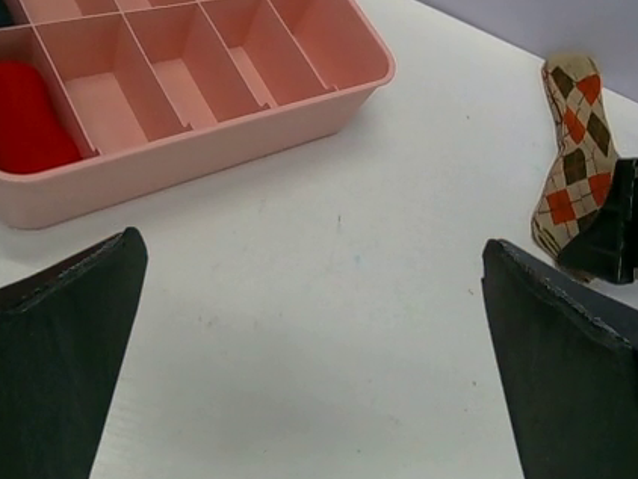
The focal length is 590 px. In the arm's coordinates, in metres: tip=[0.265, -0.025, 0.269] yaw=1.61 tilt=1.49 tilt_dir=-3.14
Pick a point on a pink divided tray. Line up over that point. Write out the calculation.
Pink divided tray: at (197, 43)
Where the gripper would land: (147, 435)
Offset right in the image ≈ -0.020 m (as if seen from straight overhead; perspective puts the point's pixel right of the landing spot)
Offset up in the image ≈ 0.275 m
Image right, in the arm's axes = (cos(yaw), sin(yaw)) = (cos(1.61), sin(1.61)) = (-0.039, 0.999)
Image up, in the arm's axes = (-sin(yaw), cos(yaw)) = (-0.999, -0.039)
Move = offset right × image right + offset up × image up = -0.020 × (-0.039, 0.999) + 0.275 × (-0.999, -0.039) = (-0.274, -0.031) m
Target = tip + move = (0.265, -0.025) + (-0.274, -0.031) = (-0.009, -0.056) m
Length of the move = √((-0.274)² + (-0.031)²) = 0.276 m
Already lined up (within 0.02 m)? 0.276 ≥ 0.02, so no
